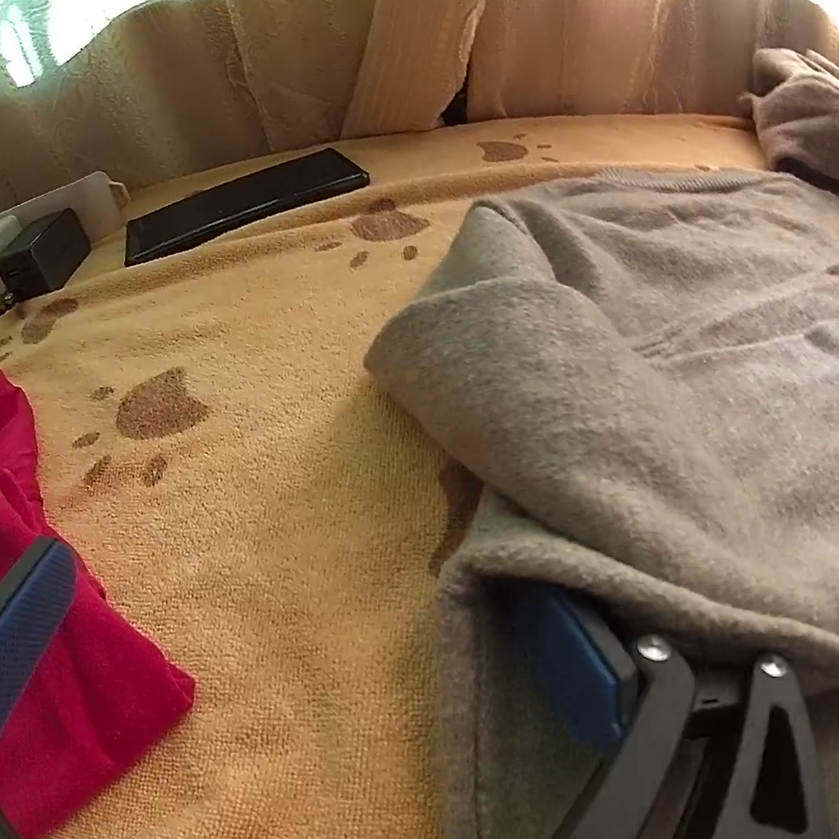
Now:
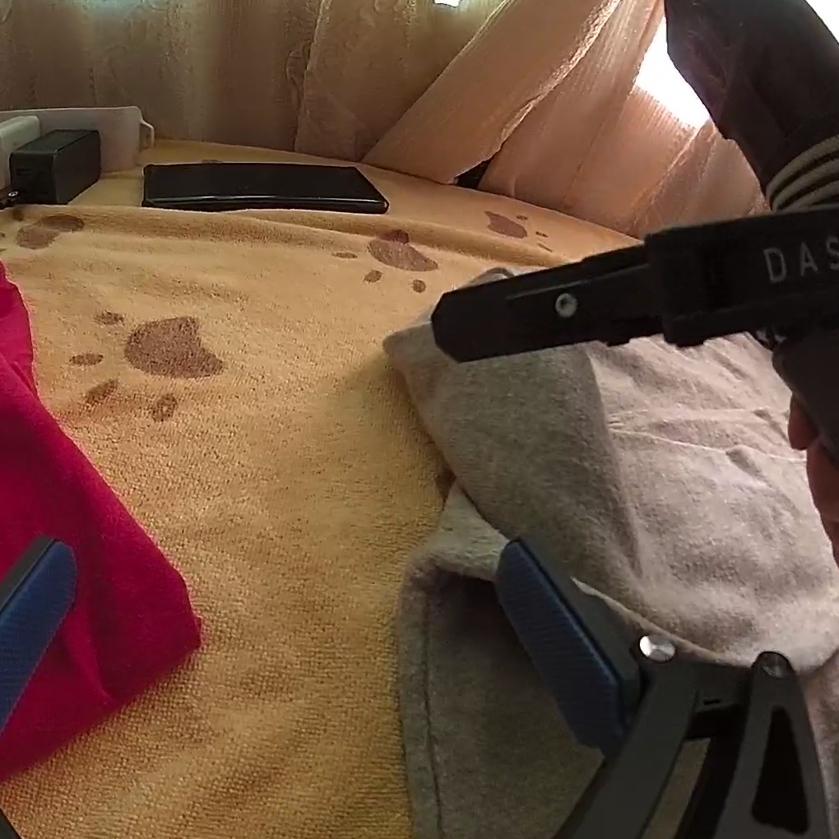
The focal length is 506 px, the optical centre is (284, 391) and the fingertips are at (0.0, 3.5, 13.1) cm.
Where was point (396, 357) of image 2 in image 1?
[384, 345]
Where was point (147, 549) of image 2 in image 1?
[119, 623]
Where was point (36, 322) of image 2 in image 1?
[42, 416]
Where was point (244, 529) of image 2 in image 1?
[233, 579]
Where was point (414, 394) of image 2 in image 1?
[400, 385]
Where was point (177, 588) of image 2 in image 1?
[153, 656]
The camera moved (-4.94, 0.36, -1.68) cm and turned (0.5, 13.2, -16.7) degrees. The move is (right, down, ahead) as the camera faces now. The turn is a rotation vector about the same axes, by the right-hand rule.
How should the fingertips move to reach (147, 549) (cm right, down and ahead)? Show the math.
Match in image 1: (119, 623)
Lens distortion: too large to triangulate
Estimated depth ≈ 11.4 cm
Right of the camera ≈ -3.3 cm
Down from the camera ≈ 3.8 cm
From the fingertips = (right, down, depth) − fingertips = (-3.3, 3.8, 11.4) − (0.0, 3.5, 13.1) = (-3.3, 0.3, -1.7) cm
Between the fingers? maybe
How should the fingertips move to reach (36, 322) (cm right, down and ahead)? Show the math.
Match in image 1: (42, 416)
Lens distortion: significant, but it mostly cancels in the depth
With the camera's turn undone = (42, 416) rotated by (-0.5, -13.2, 16.7) degrees = (-117, 324)
Shift in x = -117 − 36 = -153 px
Pixels from centre = -117 − 284 = -401 px
Depth = (focal length × move right − pixels from centre × move ahead) ÷ shift = (506 × (-4.94) − (-401) × (-1.68)) ÷ (-153) = (-2499.64 − 673.68) ÷ (-153) = -3173.32 ÷ (-153) = 20.7 cm
Right of the camera ≈ -11.2 cm
Down from the camera ≈ -3.1 cm
From the fingertips = (right, down, depth) − fingertips = (-11.2, -3.1, 20.7) − (0.0, 3.5, 13.1) = (-11.2, -6.6, 7.6) cm
Between the fingers? no
